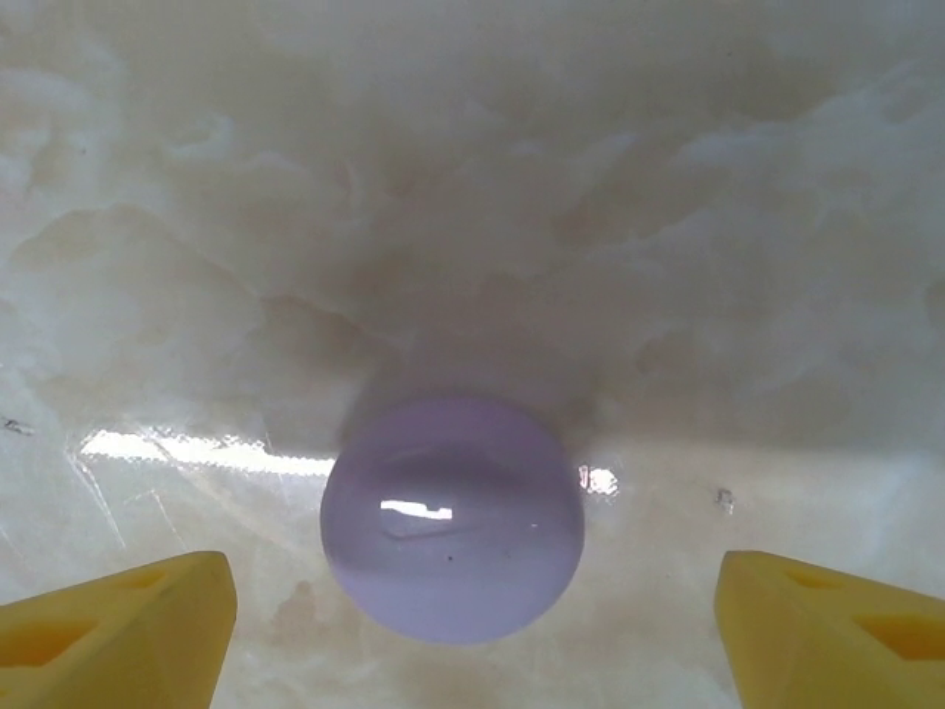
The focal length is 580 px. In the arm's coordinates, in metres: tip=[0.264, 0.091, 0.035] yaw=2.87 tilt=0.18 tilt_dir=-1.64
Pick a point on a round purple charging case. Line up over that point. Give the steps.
Round purple charging case: pixel (454, 513)
Where the gripper would land: (478, 547)
Offset right in the picture ≈ -0.004 m
Offset up in the picture ≈ 0.006 m
Picture right, in the arm's axes = (cos(yaw), sin(yaw)) = (cos(2.87), sin(2.87)) = (-0.963, 0.268)
Picture up, in the arm's axes = (-sin(yaw), cos(yaw)) = (-0.268, -0.963)
Move = offset right · picture right + offset up · picture up = -0.004 · (-0.963, 0.268) + 0.006 · (-0.268, -0.963) = (0.002, -0.007) m
Target = tip + move = (0.264, 0.091) + (0.002, -0.007) = (0.266, 0.084) m
Distance to move = √(0.002² + (-0.007)²) = 0.007 m
Lined up already (within 0.02 m)? 0.007 < 0.02, so yes
